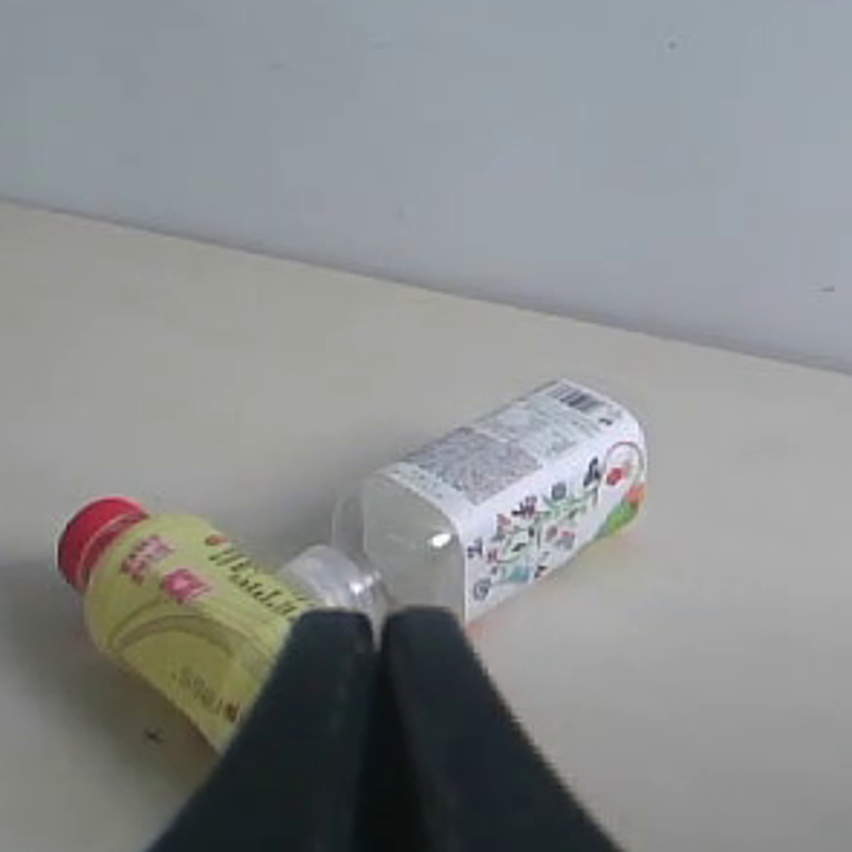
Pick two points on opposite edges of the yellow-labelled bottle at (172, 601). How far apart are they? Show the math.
True size ≈ 5.8 cm
Endpoints: (124, 662), (225, 536)
Apparent size = √((225 - 124)² + (662 - 536)²) = 161 px
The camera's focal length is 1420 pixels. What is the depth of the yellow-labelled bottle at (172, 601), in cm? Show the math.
Depth = focal length × true size / apparent size = 1420 × 5.8 / 161 = 51.2 cm
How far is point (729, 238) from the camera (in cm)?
77.0
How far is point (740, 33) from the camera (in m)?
0.716
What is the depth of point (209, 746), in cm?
52.9
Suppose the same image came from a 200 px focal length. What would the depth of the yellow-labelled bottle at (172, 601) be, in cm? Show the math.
Depth = focal length × true size / apparent size = 200 × 5.8 / 161 = 7.2 cm
